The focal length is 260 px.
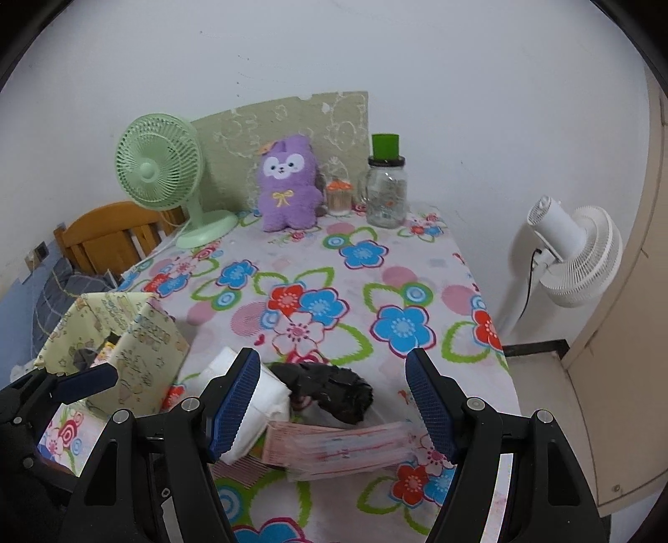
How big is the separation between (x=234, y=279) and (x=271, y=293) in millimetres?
89

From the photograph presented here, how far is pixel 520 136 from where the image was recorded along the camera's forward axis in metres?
0.43

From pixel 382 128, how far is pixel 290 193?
264 mm

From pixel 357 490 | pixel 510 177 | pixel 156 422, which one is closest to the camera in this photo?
pixel 156 422

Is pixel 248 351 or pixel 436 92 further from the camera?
pixel 436 92

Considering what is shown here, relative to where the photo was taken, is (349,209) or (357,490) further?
(349,209)

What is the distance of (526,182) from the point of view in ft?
1.67

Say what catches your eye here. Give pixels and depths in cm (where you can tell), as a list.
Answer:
- black bag [329, 391]: 21.4 cm
- white pack [254, 405]
- pink packet [338, 446]: 16.9 cm

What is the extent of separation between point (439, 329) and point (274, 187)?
16.30 inches

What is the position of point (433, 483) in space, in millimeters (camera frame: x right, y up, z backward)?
(87, -170, -161)

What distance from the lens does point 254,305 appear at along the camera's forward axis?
1.178 feet

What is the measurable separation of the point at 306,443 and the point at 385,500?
88mm

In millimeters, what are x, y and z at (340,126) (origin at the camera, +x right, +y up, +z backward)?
(18, 366, -509)

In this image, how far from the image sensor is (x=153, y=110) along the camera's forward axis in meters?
0.46

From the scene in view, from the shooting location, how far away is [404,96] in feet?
1.45

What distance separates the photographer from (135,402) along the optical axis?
7.31 inches

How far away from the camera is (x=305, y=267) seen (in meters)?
0.42

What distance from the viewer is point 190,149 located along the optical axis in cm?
37.8
